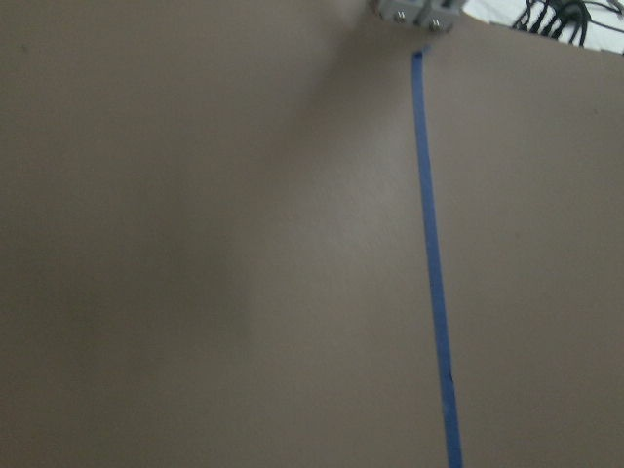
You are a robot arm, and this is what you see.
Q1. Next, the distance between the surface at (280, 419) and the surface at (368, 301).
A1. 3.5 inches

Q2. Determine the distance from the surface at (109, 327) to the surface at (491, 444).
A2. 9.3 inches

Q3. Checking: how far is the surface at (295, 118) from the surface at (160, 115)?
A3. 3.6 inches

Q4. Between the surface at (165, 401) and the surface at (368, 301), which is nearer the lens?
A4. the surface at (165, 401)

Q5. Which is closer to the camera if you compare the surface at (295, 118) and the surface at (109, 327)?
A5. the surface at (109, 327)

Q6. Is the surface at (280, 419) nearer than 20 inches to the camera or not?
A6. yes

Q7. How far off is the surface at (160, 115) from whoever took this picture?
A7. 11.7 inches

